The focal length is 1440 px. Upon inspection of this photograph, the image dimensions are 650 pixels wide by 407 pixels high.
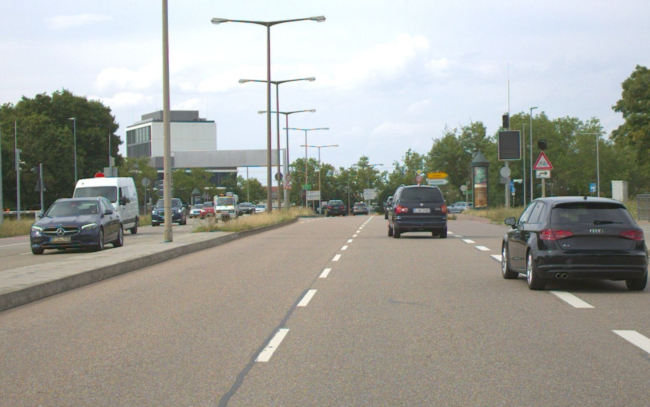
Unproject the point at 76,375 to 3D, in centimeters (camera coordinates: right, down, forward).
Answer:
(-200, 137, 1157)

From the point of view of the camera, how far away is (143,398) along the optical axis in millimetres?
10405

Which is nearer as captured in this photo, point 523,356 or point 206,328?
point 523,356

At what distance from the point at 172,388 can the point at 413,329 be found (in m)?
5.26

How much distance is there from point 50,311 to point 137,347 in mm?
4148

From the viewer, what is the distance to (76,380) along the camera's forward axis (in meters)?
11.2

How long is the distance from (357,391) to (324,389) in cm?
27

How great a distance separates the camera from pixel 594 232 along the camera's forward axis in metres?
20.3

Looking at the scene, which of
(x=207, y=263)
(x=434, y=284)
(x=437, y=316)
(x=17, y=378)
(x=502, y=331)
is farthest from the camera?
(x=207, y=263)

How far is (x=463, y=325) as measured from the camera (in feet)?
52.6

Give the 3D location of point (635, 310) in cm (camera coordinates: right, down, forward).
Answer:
(395, 135, 1826)

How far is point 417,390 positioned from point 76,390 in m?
2.54

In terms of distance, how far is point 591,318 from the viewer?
55.7 ft

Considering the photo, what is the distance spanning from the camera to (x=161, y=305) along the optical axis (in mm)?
18631

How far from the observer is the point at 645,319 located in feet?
55.4

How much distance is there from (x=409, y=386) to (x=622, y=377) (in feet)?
6.08

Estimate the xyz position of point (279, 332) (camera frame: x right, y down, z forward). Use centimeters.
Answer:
(-48, 135, 1526)

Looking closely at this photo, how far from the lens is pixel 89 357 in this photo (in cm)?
1278

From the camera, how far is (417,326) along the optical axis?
52.2 feet

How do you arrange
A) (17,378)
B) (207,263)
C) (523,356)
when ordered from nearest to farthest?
(17,378)
(523,356)
(207,263)

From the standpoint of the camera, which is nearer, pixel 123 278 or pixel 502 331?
pixel 502 331

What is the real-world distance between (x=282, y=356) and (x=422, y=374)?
1644 millimetres
